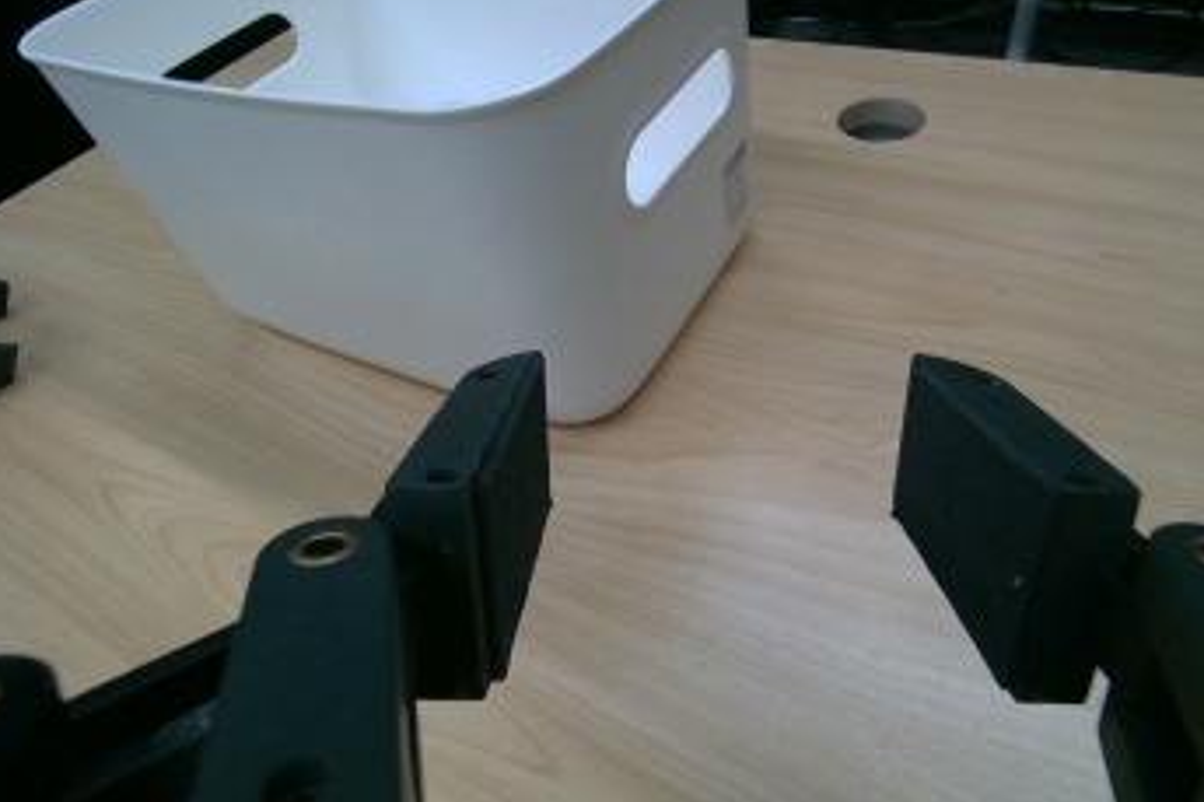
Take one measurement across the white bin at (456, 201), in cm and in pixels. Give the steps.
True size: about 25.5 cm
Edge pixels: (141, 194), (747, 194)
Apparent size = 747 - 141 = 606 px
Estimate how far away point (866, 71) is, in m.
0.48
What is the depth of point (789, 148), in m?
0.43
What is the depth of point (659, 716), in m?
0.23
